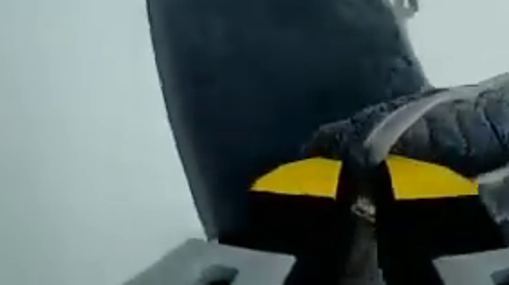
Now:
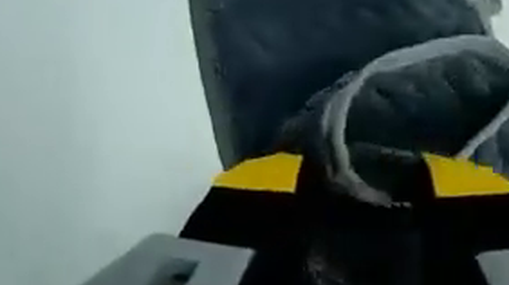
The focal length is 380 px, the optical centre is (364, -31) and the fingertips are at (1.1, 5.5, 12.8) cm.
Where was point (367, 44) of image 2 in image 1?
[296, 48]
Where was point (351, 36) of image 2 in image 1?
[283, 42]
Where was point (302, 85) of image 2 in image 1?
[247, 92]
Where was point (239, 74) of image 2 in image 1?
[193, 83]
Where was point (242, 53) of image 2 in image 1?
[194, 62]
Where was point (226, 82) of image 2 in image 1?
[183, 91]
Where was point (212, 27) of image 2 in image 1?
[168, 38]
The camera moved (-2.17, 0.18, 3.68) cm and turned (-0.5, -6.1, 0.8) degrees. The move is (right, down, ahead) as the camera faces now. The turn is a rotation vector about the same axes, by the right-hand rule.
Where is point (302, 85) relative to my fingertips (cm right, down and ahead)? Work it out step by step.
Same point in image 1: (247, 92)
Lens distortion: too large to triangulate
Estimated depth ≈ 15.8 cm
Right of the camera ≈ -2.7 cm
Down from the camera ≈ 5.0 cm
From the fingertips = (right, down, depth) - fingertips = (-2.7, 5.0, 15.8) - (1.1, 5.5, 12.8) = (-3.8, -0.5, 3.0) cm
Is that point where the fingertips would close? no
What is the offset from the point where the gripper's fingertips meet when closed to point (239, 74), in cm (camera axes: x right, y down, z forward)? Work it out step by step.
Same point in image 1: (193, 83)
Lens distortion: too large to triangulate
Estimated depth ≈ 15.1 cm
Right of the camera ≈ -5.3 cm
Down from the camera ≈ 4.5 cm
From the fingertips = (right, down, depth) - fingertips = (-5.3, 4.5, 15.1) - (1.1, 5.5, 12.8) = (-6.4, -1.0, 2.3) cm
Is that point where the fingertips would close? no
